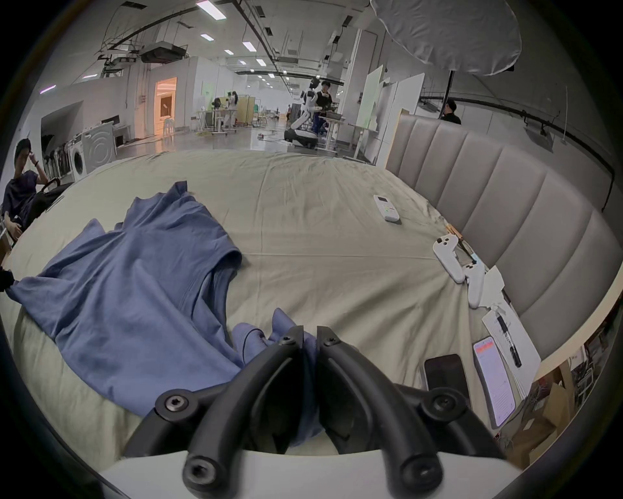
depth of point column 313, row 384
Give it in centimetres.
Approx. 8.4 cm.
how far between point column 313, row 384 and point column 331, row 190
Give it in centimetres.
Approx. 50.1 cm.
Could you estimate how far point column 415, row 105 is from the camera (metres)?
Approx. 1.663 m.
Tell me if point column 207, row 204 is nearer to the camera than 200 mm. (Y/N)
N.
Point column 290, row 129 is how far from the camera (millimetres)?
Approx. 3339 mm.
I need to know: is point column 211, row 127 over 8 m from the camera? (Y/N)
N.
